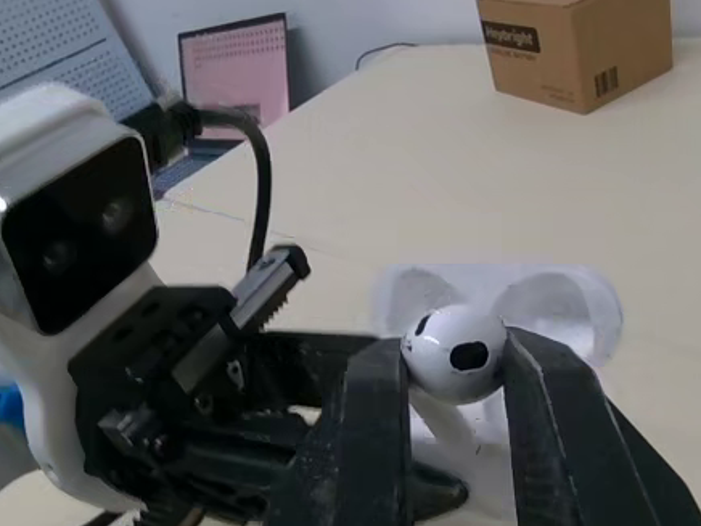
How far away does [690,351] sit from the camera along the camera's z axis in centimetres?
29.5

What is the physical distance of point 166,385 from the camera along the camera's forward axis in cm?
15.8

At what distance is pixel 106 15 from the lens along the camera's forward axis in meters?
1.228

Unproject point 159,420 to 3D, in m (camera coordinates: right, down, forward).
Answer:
(-0.046, 0.039, 0.156)

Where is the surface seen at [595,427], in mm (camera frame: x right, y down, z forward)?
(27, 18, 67)

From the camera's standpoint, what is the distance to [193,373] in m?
0.165

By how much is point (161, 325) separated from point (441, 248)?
304mm

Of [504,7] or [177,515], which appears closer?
[177,515]

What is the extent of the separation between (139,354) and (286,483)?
105 mm

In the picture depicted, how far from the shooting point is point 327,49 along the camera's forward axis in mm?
932

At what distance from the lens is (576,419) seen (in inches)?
2.70

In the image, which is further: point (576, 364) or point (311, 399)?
point (311, 399)

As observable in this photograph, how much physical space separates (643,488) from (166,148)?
0.479ft

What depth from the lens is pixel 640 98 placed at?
21.18 inches

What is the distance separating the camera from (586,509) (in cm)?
5.9

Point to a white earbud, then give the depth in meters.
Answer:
[452, 354], 0.093 meters

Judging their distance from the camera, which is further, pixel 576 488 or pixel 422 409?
pixel 422 409
